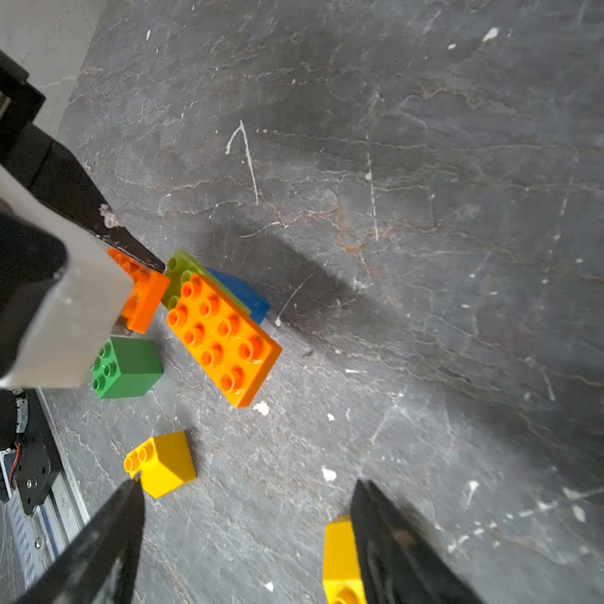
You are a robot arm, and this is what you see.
Q1. If the orange brick at (234, 351) were perfectly sharp in this shot, would any blur on the green lego brick at (127, 368) come from it being in front of the focus or behind the focus?
A1. behind the focus

Q2. Suppose someone insists the orange brick at (234, 351) is not farther from the camera than the green lego brick at (127, 368). Are they wrong or right?
A2. right

Q3. Hauling the green lego brick at (127, 368) over to the orange brick at (234, 351), which side of the green lego brick at (127, 368) is the leading side, left or right?
A3. right

